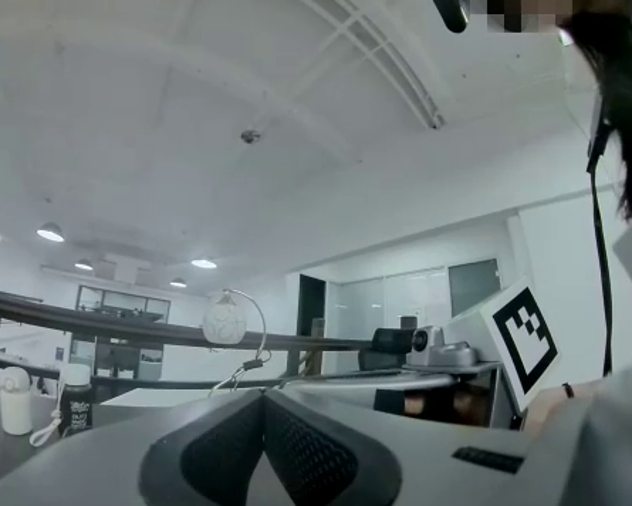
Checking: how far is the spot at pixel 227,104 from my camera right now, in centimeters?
229.2
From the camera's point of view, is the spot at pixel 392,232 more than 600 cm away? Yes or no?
No
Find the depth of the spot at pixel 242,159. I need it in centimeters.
305.8
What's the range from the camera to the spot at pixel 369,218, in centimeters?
305.6
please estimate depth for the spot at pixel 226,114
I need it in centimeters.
240.6
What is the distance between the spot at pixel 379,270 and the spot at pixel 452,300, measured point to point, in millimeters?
1553
